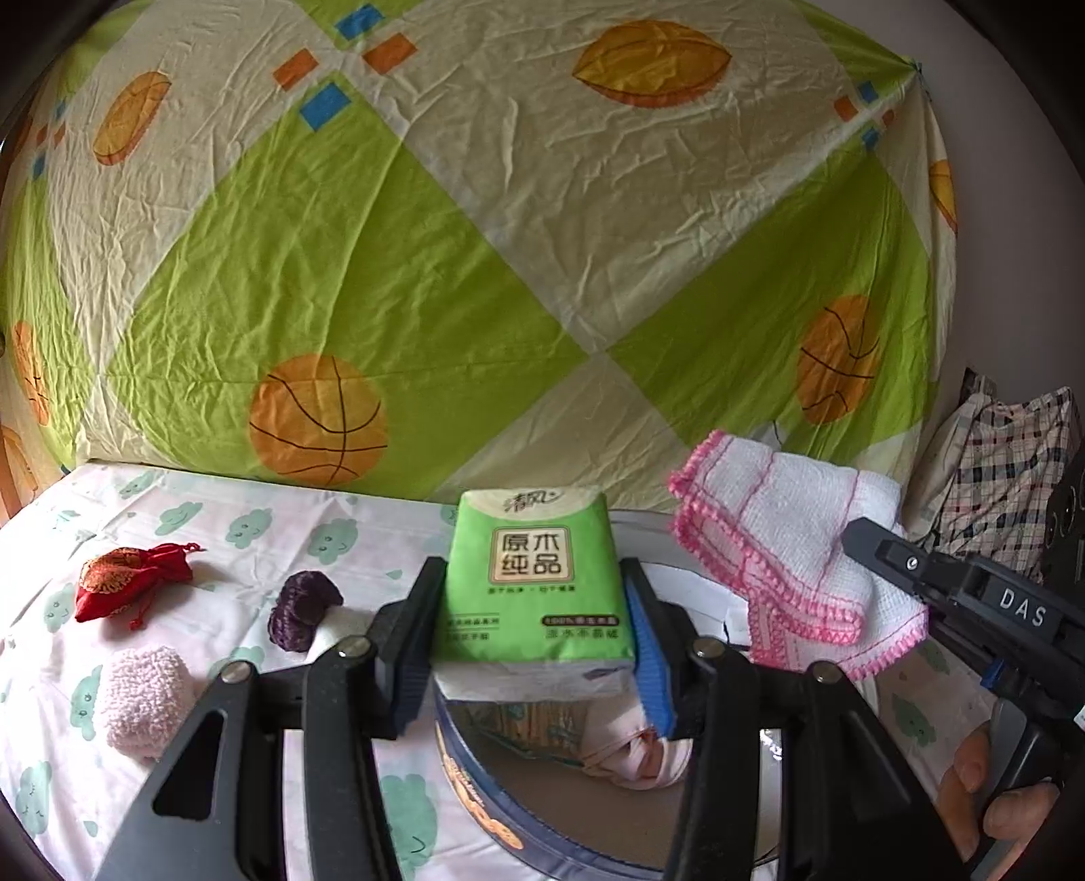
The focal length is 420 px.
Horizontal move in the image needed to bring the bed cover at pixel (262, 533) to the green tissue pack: right.
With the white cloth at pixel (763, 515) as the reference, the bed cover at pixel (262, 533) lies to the left in the picture.
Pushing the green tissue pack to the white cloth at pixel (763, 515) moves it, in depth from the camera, farther
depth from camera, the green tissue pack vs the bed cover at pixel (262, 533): closer
